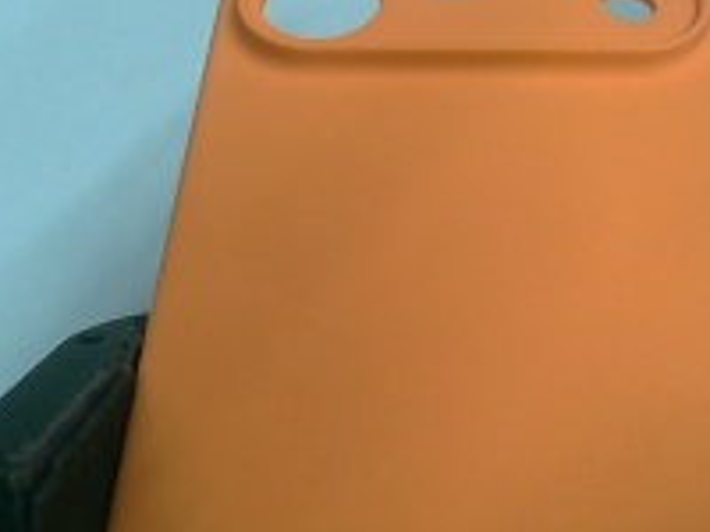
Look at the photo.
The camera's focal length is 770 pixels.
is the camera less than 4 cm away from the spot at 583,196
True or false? false
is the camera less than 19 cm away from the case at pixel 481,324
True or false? true
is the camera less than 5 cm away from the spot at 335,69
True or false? false
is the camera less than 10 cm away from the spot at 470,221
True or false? true
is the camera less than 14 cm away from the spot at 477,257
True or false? true
